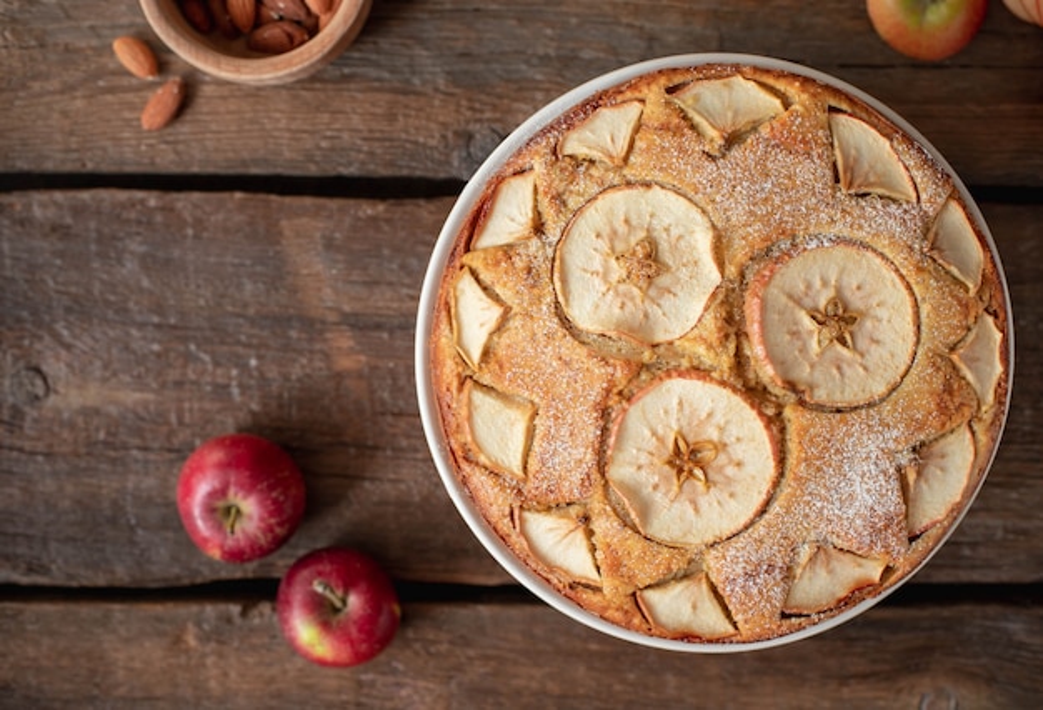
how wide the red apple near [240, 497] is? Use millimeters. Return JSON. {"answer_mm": 59}
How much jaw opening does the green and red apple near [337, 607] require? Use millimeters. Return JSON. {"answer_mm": 55}
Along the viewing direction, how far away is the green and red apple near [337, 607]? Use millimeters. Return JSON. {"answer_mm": 740}
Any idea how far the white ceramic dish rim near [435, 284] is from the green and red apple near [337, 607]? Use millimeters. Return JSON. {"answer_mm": 165}
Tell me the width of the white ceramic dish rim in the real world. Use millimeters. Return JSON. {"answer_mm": 256}
